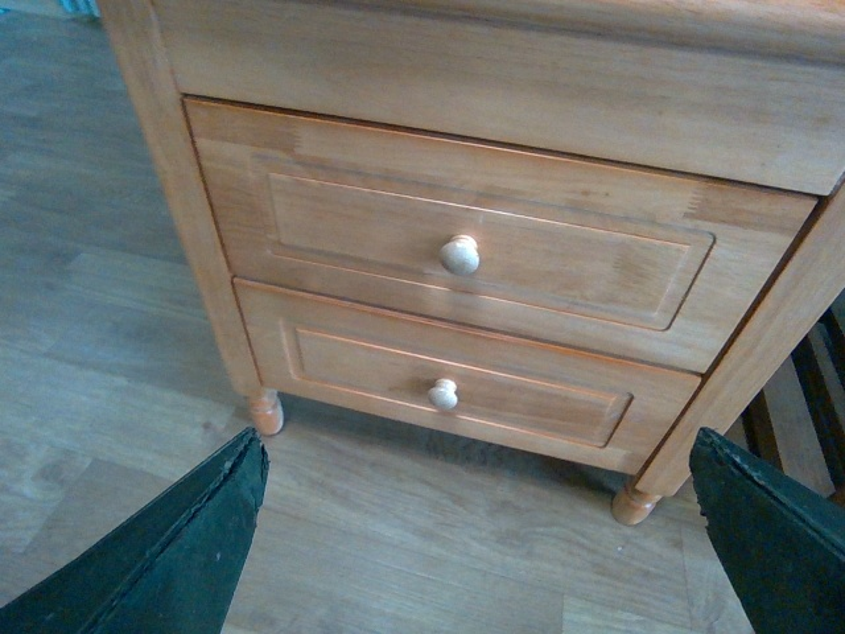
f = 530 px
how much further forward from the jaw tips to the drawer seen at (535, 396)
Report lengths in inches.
10.7 in
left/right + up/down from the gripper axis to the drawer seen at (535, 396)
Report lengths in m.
right: 0.084 m, down: 0.202 m
